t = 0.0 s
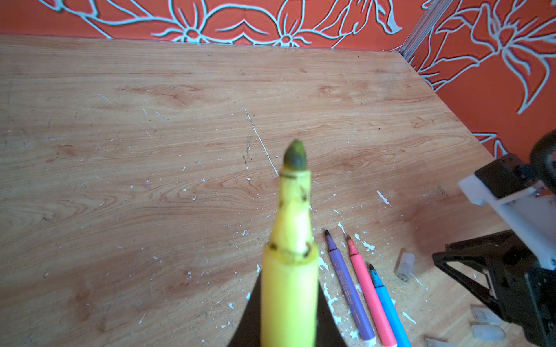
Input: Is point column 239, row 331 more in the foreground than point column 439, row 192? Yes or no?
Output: Yes.
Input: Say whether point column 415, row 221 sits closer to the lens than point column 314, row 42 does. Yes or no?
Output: Yes.
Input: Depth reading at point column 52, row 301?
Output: 18.6 cm.
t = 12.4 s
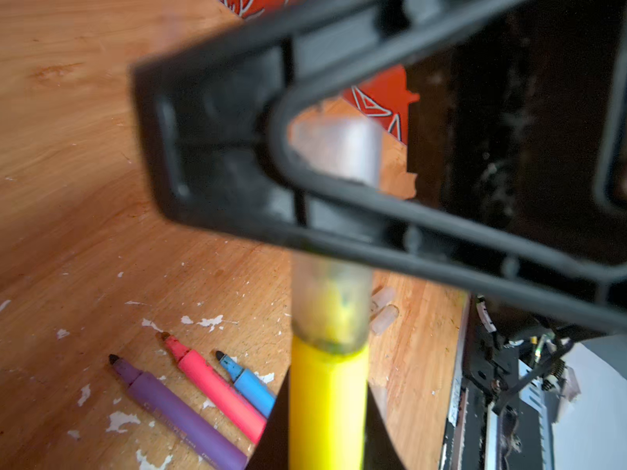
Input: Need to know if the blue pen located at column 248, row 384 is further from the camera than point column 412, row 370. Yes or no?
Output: No.
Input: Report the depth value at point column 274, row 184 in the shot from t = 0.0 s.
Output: 30.2 cm.
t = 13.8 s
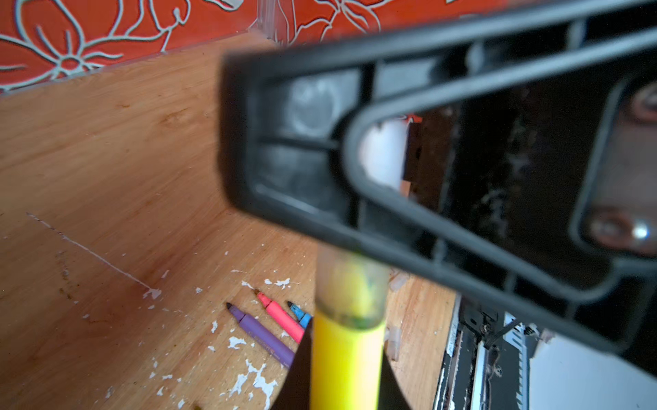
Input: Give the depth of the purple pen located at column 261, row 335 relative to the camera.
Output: 26.1 cm.
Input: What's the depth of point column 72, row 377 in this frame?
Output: 21.2 cm.
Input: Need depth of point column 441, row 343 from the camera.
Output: 33.1 cm.
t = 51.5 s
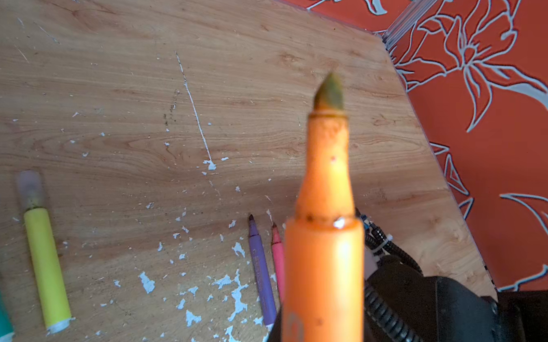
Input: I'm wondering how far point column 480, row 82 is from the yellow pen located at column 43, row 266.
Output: 81.4 cm.
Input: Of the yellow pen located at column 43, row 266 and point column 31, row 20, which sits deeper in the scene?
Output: Point column 31, row 20.
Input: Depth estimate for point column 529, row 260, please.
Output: 53.7 cm.
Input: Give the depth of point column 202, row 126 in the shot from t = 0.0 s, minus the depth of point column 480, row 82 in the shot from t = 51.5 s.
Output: -26.6 cm.
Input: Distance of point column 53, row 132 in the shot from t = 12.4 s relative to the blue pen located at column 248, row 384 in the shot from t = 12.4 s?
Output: 29.9 cm.
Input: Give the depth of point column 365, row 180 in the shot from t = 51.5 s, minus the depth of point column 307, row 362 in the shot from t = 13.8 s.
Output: 41.1 cm.
